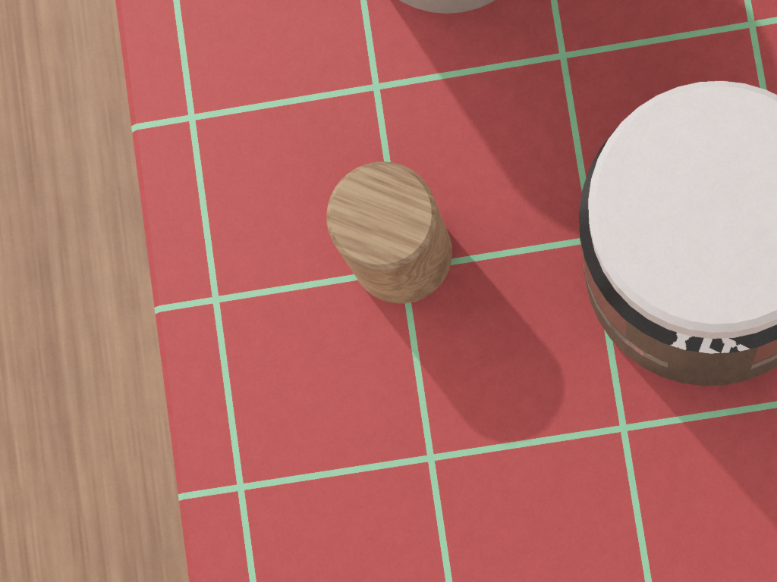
distance from camera to the cylinder located at (390, 232)	68.7 centimetres
Euclidean distance pixel (583, 307) to the cylinder located at (390, 232)	8.3 centimetres
estimated 3D distance, pixel (572, 251) to pixel (645, 280)	10.0 centimetres
pixel (583, 307) depth	73.9 centimetres
distance camera to pixel (645, 280)	64.3 centimetres
pixel (382, 268) depth estimate	68.6 centimetres
pixel (439, 229) z-depth	69.9 centimetres
